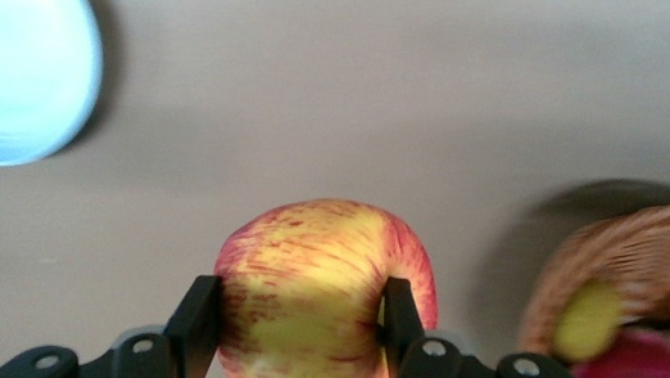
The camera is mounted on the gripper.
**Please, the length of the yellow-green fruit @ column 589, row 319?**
70 millimeters

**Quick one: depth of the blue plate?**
405 millimeters

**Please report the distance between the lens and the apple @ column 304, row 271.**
133 millimeters

